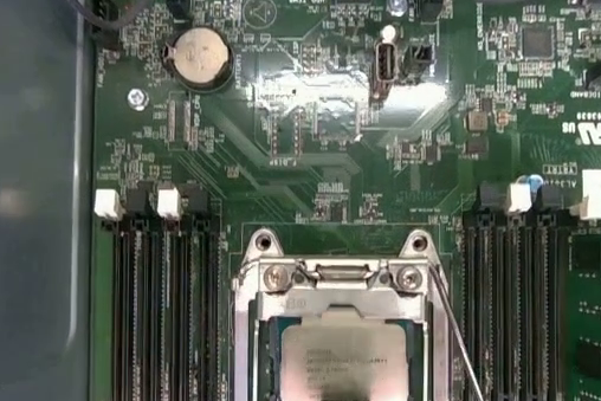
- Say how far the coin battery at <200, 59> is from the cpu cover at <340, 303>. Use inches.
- 3.9 in
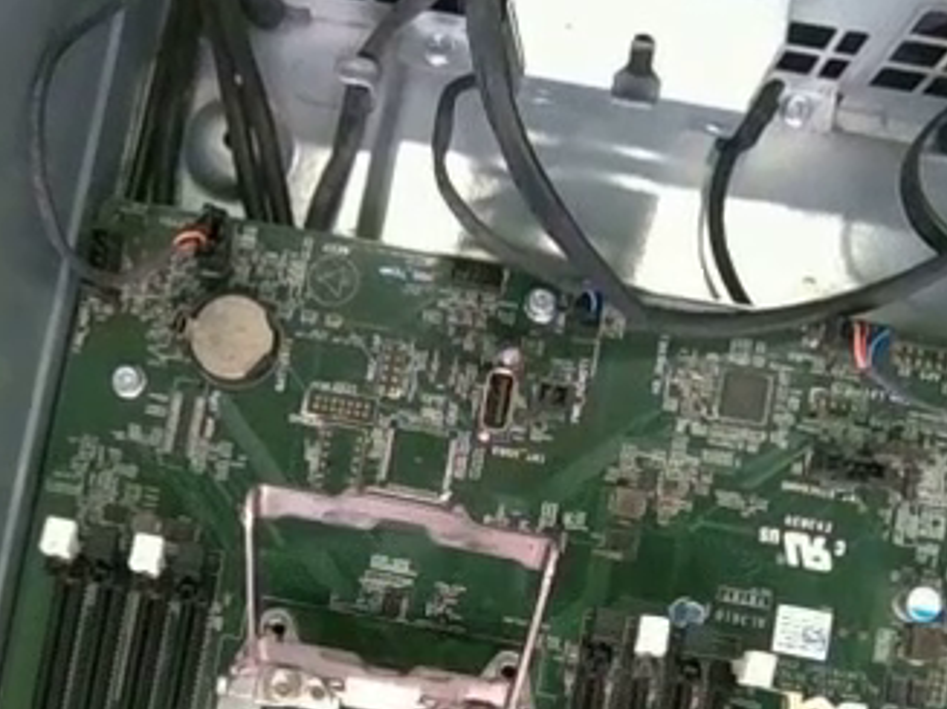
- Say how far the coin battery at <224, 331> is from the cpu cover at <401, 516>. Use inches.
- 2.4 in
